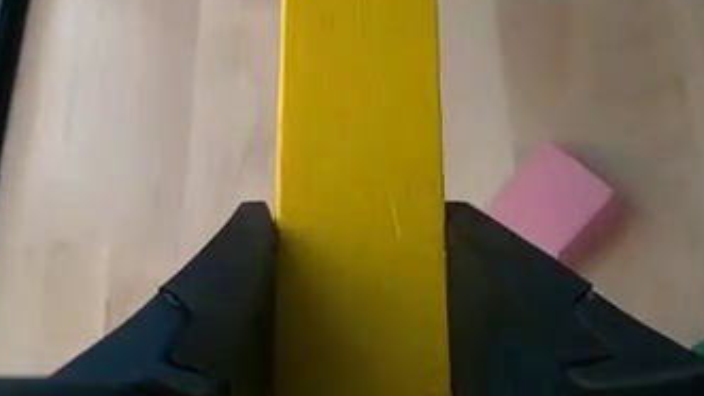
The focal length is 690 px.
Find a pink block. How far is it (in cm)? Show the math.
Pixel: (551, 194)
Opposite edges: (516, 174), (599, 236)
Size in pixels = sqrt((599 - 516)**2 + (236 - 174)**2) = 104 px
Actual size ~ 2.7 cm
Depth = focal length * actual size / size in pixels = 690 * 2.7 / 104 = 17.9 cm
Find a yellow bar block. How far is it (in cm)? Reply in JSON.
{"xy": [360, 137], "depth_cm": 9.9}
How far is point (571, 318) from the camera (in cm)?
6.7
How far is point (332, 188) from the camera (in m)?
0.097
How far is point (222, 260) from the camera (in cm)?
8.2
